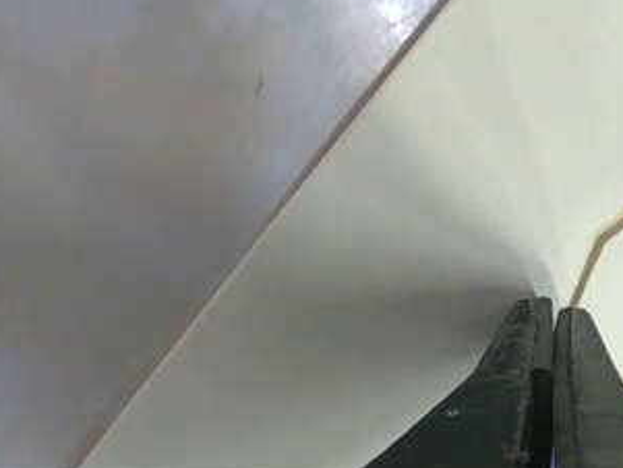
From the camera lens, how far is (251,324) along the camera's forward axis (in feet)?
0.431

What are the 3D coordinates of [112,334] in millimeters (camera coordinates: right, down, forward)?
(-24, 13, 125)

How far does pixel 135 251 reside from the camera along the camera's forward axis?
0.122 meters

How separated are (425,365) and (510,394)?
0.150ft

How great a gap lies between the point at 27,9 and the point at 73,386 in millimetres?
47

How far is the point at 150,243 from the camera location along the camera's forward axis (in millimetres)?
122

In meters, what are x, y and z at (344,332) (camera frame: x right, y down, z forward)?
(0.005, 0.015, 0.137)

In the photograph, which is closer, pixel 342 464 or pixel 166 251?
pixel 166 251

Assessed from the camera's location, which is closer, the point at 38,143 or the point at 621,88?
the point at 38,143

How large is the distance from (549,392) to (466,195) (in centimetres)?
4.1

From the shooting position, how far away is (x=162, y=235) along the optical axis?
0.123 meters

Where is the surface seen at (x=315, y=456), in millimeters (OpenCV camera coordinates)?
(1, 34, 143)

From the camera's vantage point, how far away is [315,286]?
0.436 feet

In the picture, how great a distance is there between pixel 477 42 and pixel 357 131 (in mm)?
22

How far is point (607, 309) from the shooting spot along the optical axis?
0.155 m

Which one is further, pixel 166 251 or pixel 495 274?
pixel 495 274

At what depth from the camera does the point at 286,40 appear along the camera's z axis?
0.119 meters

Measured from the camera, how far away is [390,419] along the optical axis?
146mm

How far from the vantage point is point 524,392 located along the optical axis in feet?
0.328

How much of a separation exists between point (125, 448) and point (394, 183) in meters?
0.051

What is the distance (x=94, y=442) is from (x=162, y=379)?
1.1 cm
